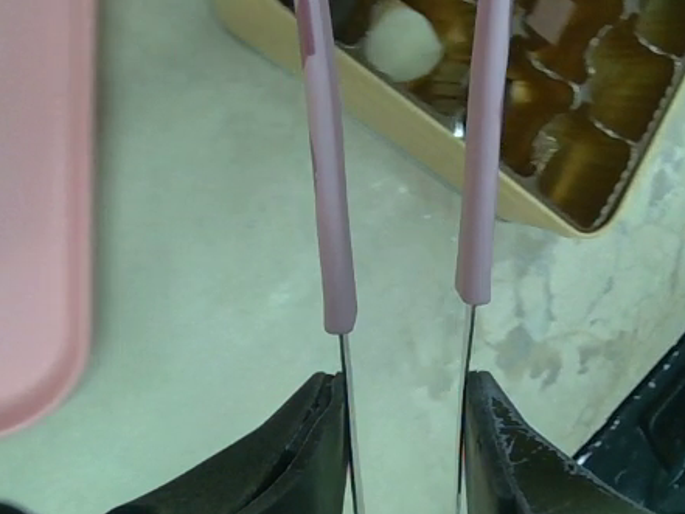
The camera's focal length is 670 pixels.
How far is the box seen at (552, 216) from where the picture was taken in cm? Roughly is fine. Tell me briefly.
Maybe 26 centimetres.
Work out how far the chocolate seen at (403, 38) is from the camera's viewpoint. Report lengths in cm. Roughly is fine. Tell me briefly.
It's 25 centimetres away.
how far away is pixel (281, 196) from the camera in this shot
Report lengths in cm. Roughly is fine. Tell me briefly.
It's about 27 centimetres away.
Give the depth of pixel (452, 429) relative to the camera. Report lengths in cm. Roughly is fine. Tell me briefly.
Approximately 33 centimetres.
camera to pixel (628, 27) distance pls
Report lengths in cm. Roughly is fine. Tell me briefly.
It's about 27 centimetres away.
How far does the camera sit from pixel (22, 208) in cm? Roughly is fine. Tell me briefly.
Estimated at 24 centimetres.
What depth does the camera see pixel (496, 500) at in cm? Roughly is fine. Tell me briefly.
Estimated at 8 centimetres.
